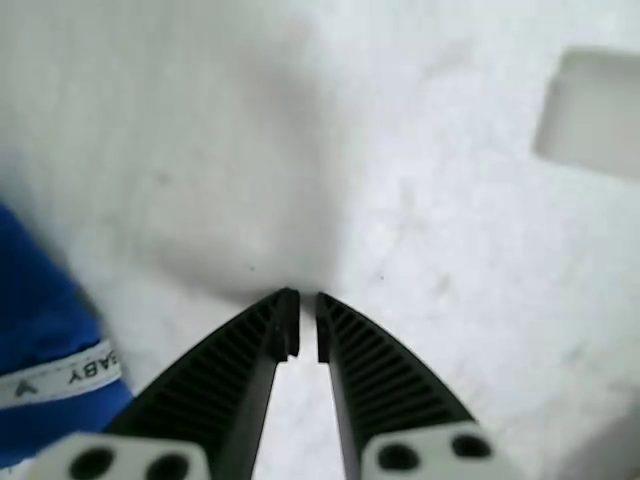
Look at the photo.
Please estimate how far the white label at (70, 378) lies from the blue shirt at (40, 331). Report lengths in cm. Round it. Digits only.
=> 2
Q: distance between point (576, 390) and point (15, 273)? Report lengths in cm. Round it. Digits only.
=> 21
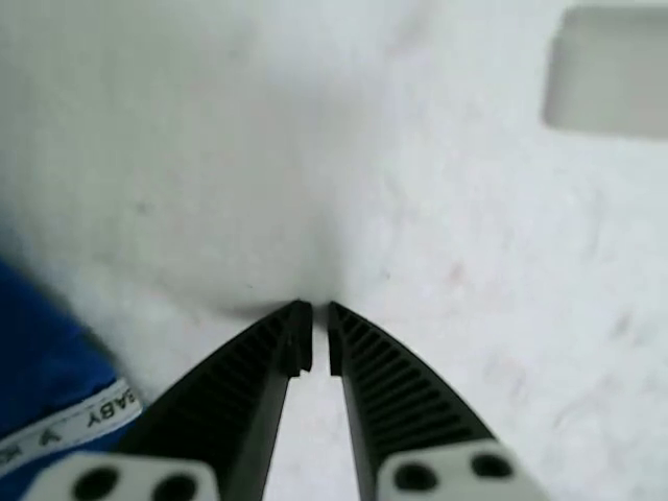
Please estimate how far the blue shirt at (46, 387) lies from point (645, 247). Report lengths in cm. Round it. Digits only.
=> 19
Q: distance between point (378, 179) and point (158, 308)? Report lengths in cm. Round it. Digits only.
=> 9
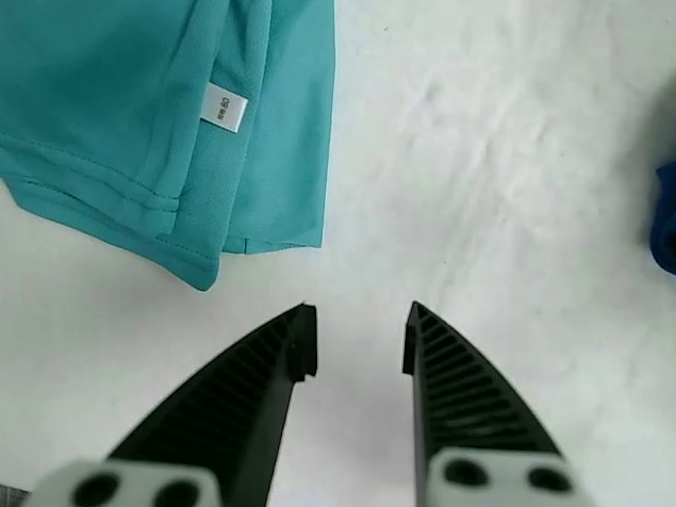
Please estimate how far point (185, 58) lies from the teal shirt at (148, 115). Report lengths in cm. Round it. Digits only.
=> 3
Q: distance between point (534, 28) and point (198, 173)? Report lengths in cm. Round it. Digits only.
=> 14
